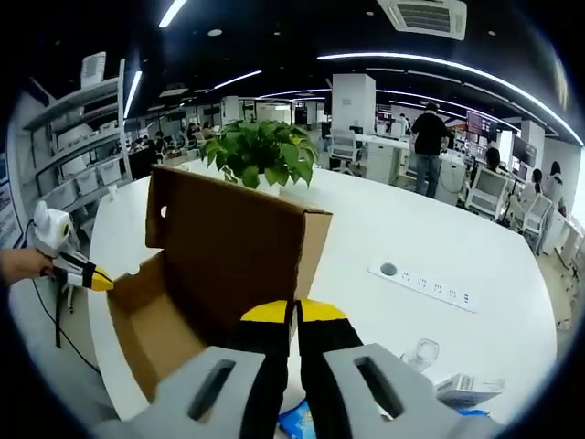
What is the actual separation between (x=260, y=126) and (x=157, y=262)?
0.419 m

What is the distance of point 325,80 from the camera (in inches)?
187.93

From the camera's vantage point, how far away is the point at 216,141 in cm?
54.0

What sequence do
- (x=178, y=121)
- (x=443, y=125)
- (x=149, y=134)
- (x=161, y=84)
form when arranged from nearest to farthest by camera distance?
(x=443, y=125) < (x=161, y=84) < (x=149, y=134) < (x=178, y=121)

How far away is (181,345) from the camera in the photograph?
0.725ft

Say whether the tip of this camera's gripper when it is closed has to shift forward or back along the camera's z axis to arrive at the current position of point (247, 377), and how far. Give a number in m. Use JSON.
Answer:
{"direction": "back", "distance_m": 0.084}

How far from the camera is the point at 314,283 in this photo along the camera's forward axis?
36.1cm

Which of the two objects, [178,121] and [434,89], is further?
[178,121]

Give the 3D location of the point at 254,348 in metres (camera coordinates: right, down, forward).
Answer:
(-0.015, 0.051, 0.061)

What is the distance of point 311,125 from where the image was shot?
217.73 inches

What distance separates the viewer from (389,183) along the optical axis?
9.086 feet

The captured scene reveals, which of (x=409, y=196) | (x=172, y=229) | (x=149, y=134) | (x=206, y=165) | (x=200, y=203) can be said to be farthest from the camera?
(x=149, y=134)

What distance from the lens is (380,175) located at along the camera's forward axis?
275.4cm

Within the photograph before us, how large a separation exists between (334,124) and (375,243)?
5374 millimetres

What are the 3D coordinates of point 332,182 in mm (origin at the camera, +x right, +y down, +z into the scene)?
(181, -158, 875)

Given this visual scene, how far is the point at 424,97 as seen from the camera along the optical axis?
13.247 feet

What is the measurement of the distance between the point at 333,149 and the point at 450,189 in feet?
6.715

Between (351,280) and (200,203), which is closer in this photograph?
(200,203)

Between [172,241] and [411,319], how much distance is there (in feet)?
1.460

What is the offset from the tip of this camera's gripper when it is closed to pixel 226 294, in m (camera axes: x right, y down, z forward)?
(-0.090, 0.035, 0.075)

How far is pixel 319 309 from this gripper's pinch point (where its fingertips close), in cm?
3.1

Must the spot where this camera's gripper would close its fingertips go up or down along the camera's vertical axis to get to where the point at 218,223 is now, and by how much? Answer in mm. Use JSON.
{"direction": "up", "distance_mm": 47}

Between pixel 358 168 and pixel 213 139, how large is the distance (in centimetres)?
303.4

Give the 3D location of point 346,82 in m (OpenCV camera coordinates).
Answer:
(1.486, -3.711, 4.265)

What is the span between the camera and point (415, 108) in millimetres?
4510

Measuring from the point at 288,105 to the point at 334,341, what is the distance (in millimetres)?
6585

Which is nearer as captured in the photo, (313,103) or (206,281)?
(206,281)
